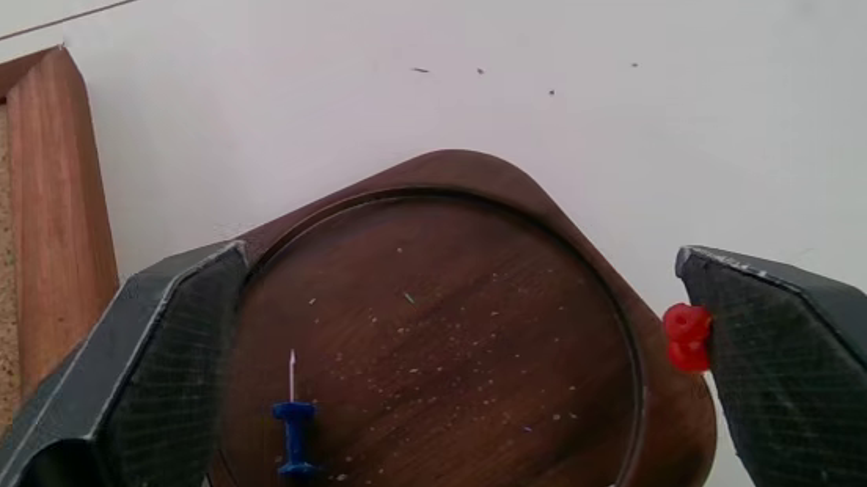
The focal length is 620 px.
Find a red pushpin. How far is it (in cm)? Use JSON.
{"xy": [687, 338], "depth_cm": 9.7}
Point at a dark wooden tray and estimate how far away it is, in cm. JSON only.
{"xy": [459, 168], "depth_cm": 15.8}
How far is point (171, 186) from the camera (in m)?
0.175
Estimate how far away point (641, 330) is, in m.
0.128
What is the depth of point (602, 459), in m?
0.114
